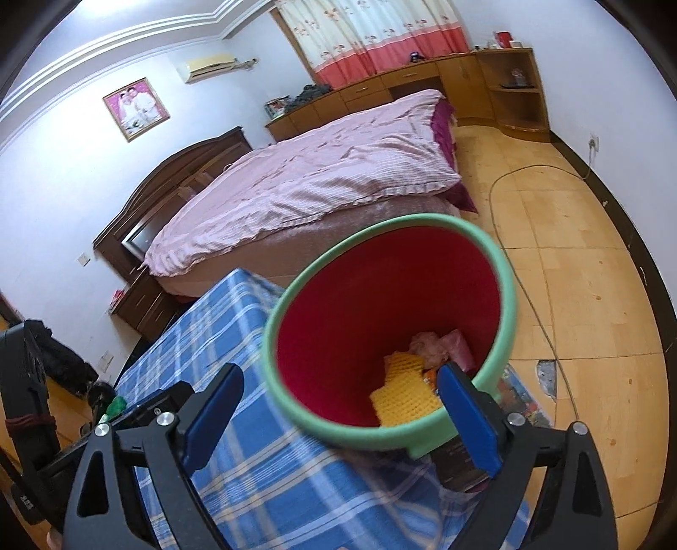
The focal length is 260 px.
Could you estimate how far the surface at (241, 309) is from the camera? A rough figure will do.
38 cm
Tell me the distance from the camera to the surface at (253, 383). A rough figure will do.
26 cm
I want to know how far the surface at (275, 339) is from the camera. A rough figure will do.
26 cm
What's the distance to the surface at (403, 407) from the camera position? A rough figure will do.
32 cm
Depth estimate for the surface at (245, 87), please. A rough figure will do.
252 cm
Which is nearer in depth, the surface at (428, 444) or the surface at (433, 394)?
the surface at (428, 444)
